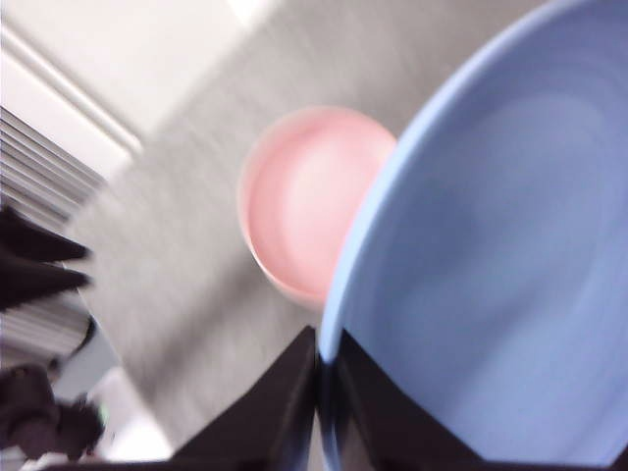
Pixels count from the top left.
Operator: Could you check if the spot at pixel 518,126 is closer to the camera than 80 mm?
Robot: No
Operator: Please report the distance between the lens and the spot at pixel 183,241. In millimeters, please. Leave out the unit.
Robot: 675
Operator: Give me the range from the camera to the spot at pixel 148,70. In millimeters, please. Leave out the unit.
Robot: 1408
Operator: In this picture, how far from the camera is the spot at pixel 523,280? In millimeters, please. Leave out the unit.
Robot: 162
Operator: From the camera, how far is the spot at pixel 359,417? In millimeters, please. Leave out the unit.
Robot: 77
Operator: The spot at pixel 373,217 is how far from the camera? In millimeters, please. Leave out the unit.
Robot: 103
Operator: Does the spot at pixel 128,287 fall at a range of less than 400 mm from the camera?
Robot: No
